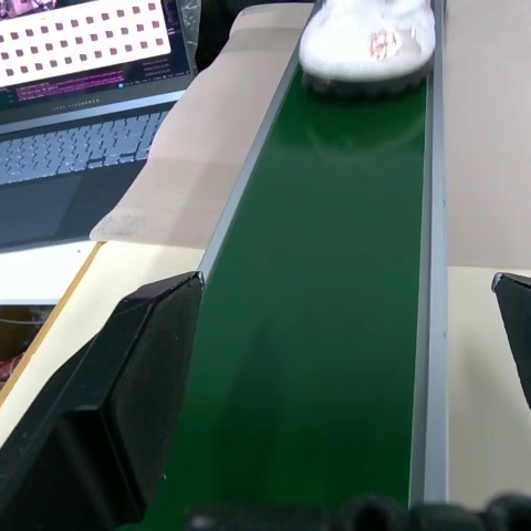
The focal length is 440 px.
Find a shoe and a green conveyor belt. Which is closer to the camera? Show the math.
Shoe: at (362, 47), depth ~ 22.1 cm
Green conveyor belt: at (298, 414), depth ~ 12.3 cm
Depths: 12.3 < 22.1
Closer to the camera: green conveyor belt
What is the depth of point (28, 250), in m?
0.42
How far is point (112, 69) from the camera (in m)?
0.56
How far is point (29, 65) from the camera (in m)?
0.55
